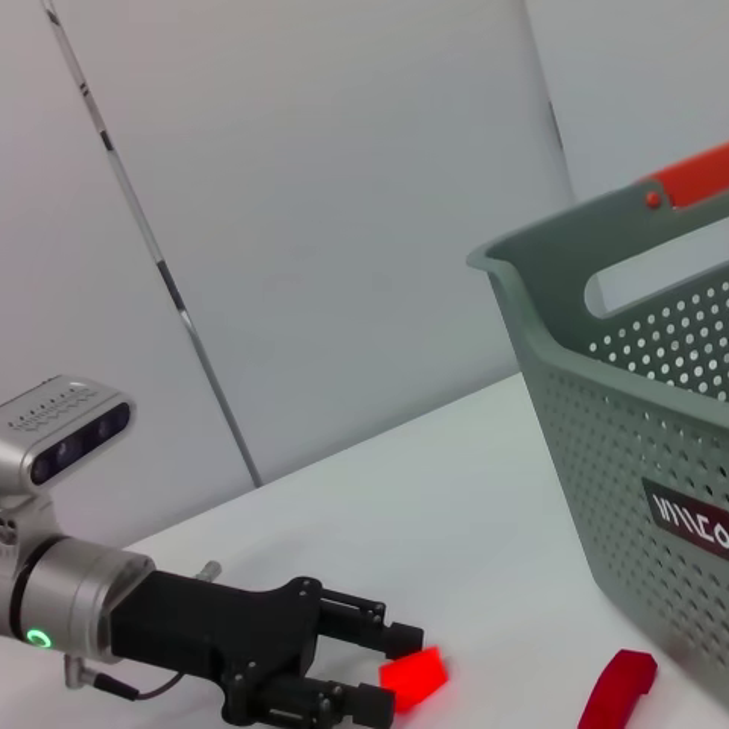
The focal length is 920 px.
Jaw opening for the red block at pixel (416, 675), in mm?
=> 29
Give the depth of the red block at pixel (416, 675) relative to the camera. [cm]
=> 47.3
